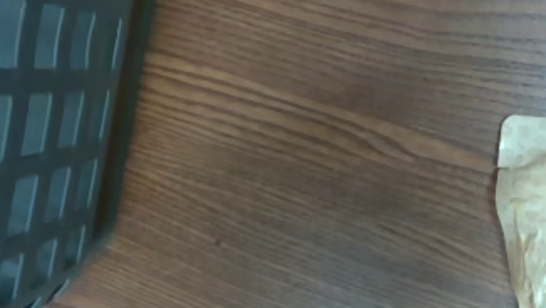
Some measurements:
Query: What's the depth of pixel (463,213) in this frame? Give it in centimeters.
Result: 27.7
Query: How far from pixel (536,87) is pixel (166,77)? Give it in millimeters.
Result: 206
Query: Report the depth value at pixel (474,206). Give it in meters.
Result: 0.274
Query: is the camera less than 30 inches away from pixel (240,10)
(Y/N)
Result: Y
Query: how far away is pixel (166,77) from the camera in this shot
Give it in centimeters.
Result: 32.9
